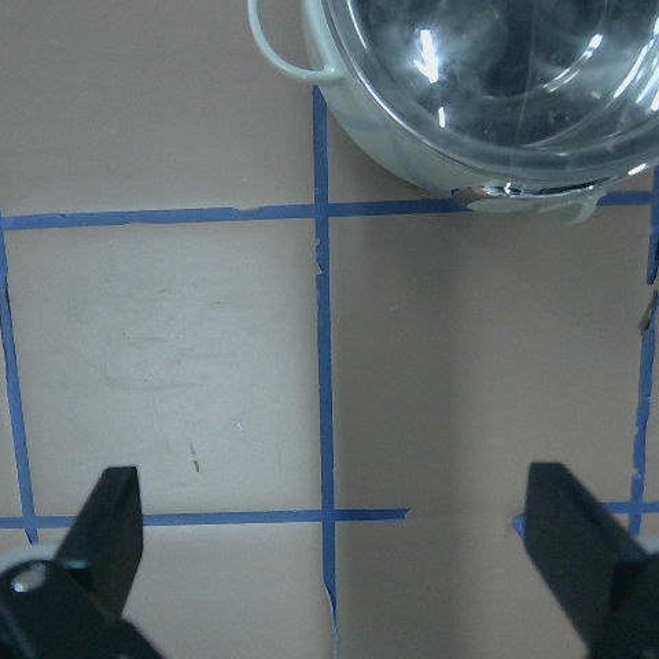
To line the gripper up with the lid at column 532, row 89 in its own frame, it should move 5 inches to the right and 5 inches up.
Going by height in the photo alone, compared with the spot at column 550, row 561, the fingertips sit higher.
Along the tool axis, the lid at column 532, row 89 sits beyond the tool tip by 11 inches.
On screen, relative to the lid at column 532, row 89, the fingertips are lower.
